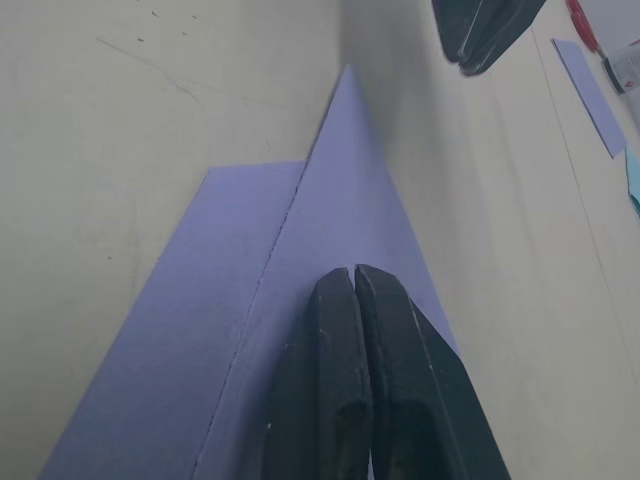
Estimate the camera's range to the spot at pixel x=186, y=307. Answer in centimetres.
7.6 cm
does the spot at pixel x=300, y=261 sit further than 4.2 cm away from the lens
Yes
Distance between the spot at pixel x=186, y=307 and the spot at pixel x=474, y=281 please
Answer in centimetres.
12.1 cm
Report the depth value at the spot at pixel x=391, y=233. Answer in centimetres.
12.6 cm
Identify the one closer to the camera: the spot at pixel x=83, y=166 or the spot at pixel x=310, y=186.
The spot at pixel x=83, y=166
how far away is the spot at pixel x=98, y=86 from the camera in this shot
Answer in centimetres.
8.5 cm
